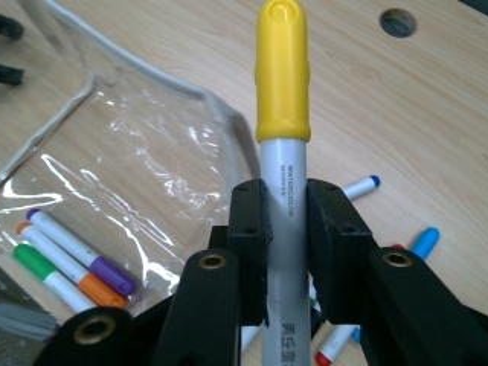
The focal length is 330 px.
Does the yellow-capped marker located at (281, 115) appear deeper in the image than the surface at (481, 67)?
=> no
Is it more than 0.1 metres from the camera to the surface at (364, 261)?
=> no
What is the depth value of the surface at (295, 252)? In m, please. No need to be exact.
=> 0.10
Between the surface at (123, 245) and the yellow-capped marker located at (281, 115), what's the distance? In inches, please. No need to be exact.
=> 11
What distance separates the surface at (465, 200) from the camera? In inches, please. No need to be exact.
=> 14
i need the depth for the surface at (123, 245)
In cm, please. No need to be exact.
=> 33
